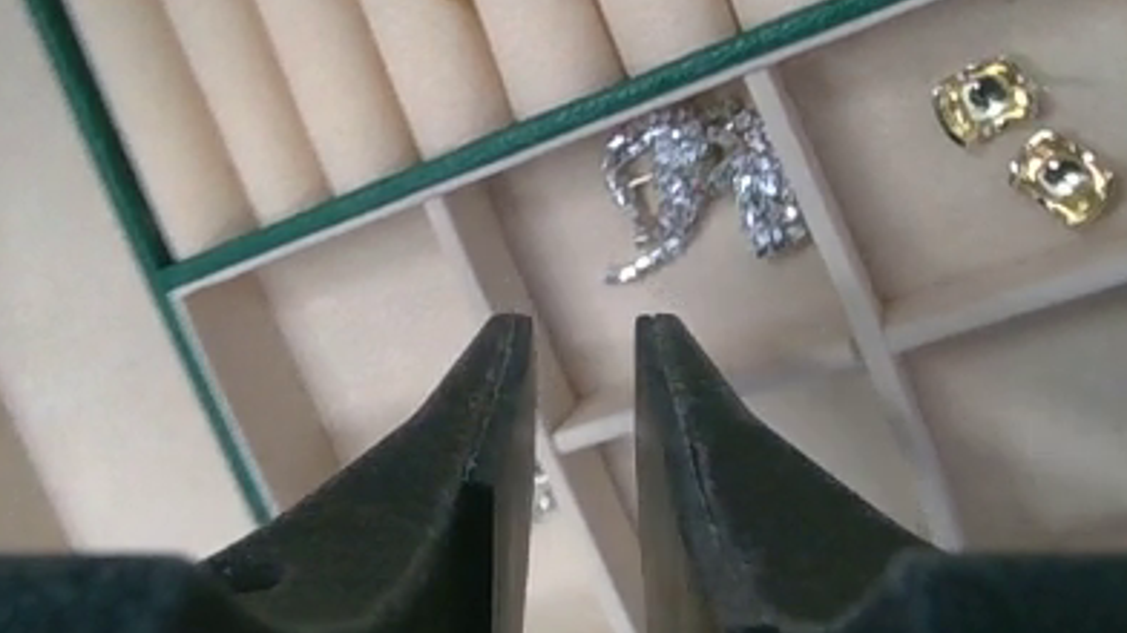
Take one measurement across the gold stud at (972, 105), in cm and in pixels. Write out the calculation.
Actual size ≈ 1.2 cm
Endpoints: (942, 122), (1025, 77)
Size in pixels = √((1025 − 942)² + (122 − 77)²) = 94 px
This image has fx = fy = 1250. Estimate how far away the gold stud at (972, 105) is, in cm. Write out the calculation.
Depth = focal length × actual size / size in pixels = 1250 × 1.2 / 94 = 16.0 cm
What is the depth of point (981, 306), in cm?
16.0
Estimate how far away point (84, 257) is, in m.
0.216
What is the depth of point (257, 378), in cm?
19.8
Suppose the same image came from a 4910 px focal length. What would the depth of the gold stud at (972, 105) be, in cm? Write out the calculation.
Depth = focal length × actual size / size in pixels = 4910 × 1.2 / 94 = 62.7 cm
